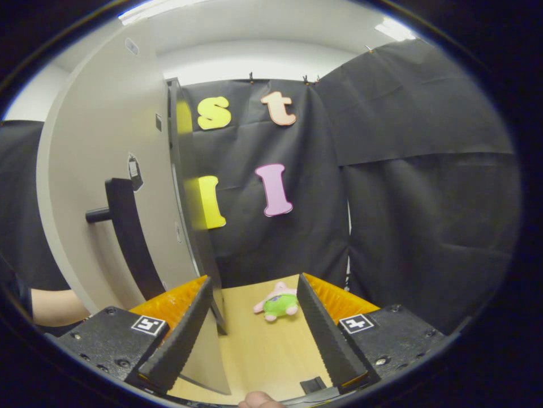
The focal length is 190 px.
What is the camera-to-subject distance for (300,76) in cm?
106.8

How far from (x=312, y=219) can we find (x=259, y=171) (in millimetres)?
417

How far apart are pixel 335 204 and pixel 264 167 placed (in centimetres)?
46.4

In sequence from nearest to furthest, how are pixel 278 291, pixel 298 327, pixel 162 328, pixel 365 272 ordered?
pixel 162 328 < pixel 298 327 < pixel 278 291 < pixel 365 272

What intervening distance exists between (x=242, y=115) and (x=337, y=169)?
0.685 m

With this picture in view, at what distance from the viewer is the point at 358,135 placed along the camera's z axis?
81.7cm

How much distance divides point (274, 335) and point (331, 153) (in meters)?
1.064

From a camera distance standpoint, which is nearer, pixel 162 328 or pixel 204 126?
pixel 162 328

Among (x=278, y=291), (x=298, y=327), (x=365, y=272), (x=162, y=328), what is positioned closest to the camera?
(x=162, y=328)

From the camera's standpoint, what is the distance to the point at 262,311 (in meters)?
0.617

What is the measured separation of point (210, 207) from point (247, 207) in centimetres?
19.8

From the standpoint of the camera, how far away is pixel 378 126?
2.214 ft

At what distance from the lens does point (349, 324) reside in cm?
6.4

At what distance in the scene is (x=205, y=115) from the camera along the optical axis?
3.115 ft

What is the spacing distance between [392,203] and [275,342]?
2.572ft

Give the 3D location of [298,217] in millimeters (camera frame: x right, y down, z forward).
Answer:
(149, 86, 989)

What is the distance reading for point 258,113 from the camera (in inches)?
40.17

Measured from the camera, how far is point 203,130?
94.9 cm

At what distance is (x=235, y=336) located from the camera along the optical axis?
0.465m

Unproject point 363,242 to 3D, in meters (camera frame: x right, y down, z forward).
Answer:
(0.512, 0.235, 0.892)

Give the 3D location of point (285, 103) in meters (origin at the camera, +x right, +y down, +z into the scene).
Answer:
(0.112, -0.757, 1.041)
